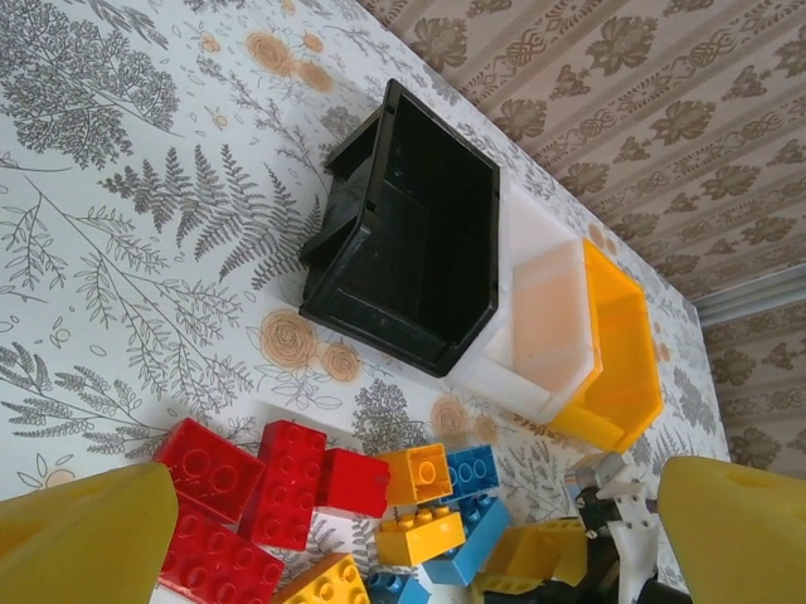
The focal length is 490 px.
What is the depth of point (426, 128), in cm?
37.5
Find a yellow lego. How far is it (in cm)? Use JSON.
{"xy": [412, 540], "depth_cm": 28.8}
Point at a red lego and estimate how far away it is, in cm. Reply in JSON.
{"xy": [214, 475], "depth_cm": 23.9}
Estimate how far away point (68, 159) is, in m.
0.263
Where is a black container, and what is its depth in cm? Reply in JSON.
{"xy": [401, 258], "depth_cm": 40.7}
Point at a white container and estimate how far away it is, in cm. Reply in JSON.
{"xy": [530, 359], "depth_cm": 44.8}
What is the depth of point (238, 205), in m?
0.324
